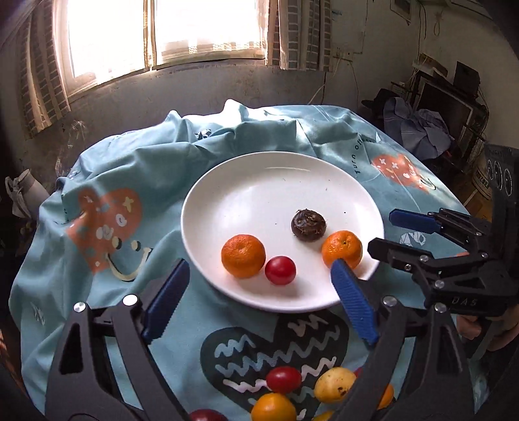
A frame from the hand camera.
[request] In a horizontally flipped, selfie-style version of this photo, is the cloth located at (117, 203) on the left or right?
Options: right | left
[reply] right
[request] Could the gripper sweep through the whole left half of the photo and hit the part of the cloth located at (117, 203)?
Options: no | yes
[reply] yes
